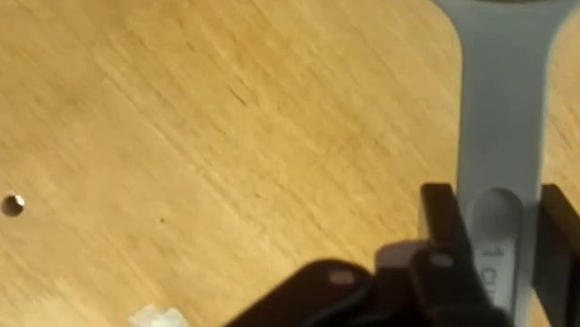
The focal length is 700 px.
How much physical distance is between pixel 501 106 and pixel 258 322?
0.07 m

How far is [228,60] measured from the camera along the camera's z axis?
330mm

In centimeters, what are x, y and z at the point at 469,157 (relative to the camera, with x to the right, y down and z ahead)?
(4.0, -0.1, 15.2)

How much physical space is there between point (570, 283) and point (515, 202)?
2.6 centimetres

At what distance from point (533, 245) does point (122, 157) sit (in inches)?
8.69

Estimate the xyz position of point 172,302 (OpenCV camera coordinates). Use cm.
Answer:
(-5.6, 6.7, 34.5)

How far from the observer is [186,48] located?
32.6 centimetres

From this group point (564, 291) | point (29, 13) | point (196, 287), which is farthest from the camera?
point (196, 287)

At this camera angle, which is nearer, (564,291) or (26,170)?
(564,291)

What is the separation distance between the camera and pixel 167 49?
1.068 feet

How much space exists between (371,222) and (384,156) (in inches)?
1.36

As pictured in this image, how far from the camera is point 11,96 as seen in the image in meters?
0.32

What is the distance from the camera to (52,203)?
33.1 cm

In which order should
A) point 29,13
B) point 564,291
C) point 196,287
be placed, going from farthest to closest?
point 196,287 → point 29,13 → point 564,291

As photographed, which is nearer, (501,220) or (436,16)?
(501,220)

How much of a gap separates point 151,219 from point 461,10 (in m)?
0.23

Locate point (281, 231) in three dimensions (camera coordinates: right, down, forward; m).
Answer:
(-0.004, 0.033, 0.346)

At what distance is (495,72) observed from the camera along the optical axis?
14.7 centimetres

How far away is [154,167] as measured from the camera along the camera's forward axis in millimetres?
334

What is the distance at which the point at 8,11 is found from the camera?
31.5cm

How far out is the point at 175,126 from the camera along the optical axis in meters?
0.33

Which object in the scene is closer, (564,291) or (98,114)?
(564,291)

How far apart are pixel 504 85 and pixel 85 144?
0.23 metres
